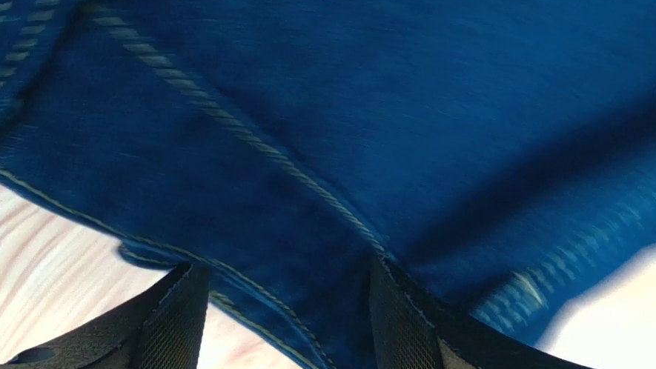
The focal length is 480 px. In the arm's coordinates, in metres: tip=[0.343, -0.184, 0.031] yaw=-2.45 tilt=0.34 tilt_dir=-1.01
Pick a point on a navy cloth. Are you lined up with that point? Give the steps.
Navy cloth: pixel (292, 102)
Where the gripper would land: (286, 231)
Gap right in the picture ~ 0.002 m
Gap up in the picture ~ 0.046 m
Picture right, in the arm's axes = (cos(yaw), sin(yaw)) = (cos(-2.45), sin(-2.45)) = (-0.770, -0.638)
Picture up, in the arm's axes = (-sin(yaw), cos(yaw)) = (0.638, -0.770)
Move = gap right * picture right + gap up * picture up = 0.002 * (-0.770, -0.638) + 0.046 * (0.638, -0.770) = (0.028, -0.037) m
Goal = tip + move = (0.343, -0.184) + (0.028, -0.037) = (0.371, -0.221) m
Distance to move = sqrt(0.028**2 + (-0.037)**2) = 0.046 m
Lined up (within 0.02 m)? 0.046 >= 0.02, so no
